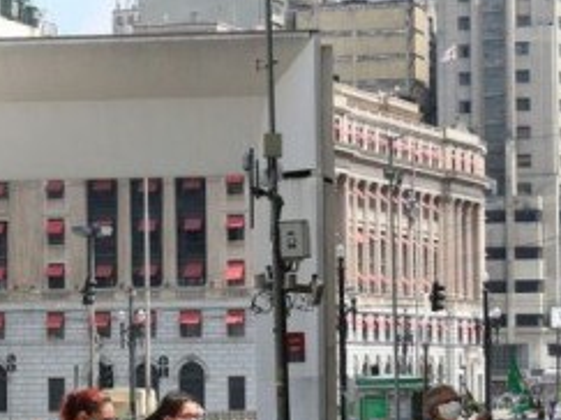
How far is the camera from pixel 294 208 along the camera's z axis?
141 ft

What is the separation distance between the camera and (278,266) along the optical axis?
122 feet

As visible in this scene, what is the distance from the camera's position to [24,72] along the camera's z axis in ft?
150

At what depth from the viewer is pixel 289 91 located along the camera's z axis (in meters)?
43.5

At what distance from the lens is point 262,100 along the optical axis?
4512 cm

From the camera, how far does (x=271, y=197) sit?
40.1m

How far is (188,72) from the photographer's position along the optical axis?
148 ft

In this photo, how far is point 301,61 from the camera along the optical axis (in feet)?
143

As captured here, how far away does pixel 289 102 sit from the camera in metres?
43.5
